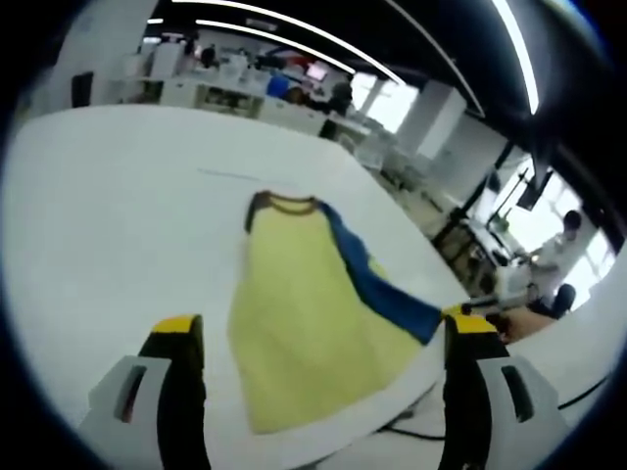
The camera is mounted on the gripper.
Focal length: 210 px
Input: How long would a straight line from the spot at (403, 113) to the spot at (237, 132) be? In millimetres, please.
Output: 5921 mm.
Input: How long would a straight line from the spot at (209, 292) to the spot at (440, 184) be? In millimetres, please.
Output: 5221 mm.
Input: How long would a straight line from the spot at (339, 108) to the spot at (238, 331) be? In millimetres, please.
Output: 3644 mm.
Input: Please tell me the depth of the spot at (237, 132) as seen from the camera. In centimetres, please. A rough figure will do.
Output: 70 cm.
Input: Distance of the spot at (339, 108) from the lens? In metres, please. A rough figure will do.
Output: 3.11 m.
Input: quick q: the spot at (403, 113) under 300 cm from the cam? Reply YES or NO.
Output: NO.
